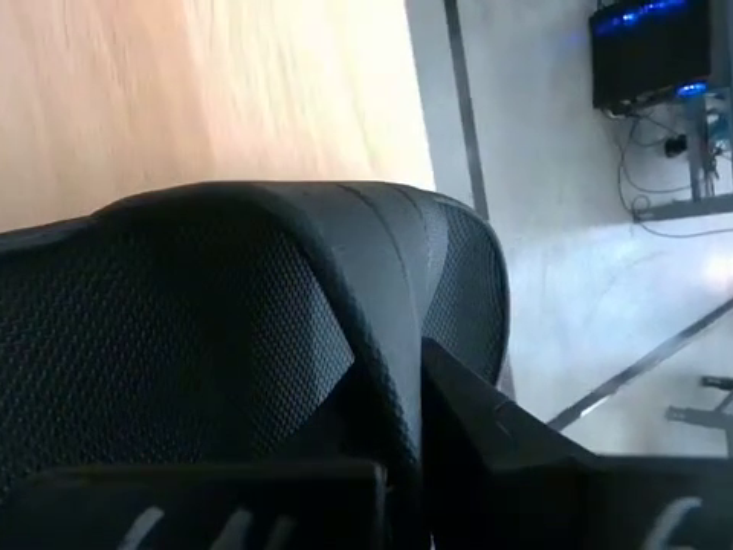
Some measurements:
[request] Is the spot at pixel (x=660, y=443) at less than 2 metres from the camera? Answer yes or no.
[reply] No
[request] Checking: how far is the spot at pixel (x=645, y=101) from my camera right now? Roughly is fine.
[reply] 2.4 metres
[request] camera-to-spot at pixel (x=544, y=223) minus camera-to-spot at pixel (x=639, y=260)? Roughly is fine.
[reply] -0.5 metres
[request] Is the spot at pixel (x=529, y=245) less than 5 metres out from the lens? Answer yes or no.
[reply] Yes
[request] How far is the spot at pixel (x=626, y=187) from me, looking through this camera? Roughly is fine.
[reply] 2.5 metres
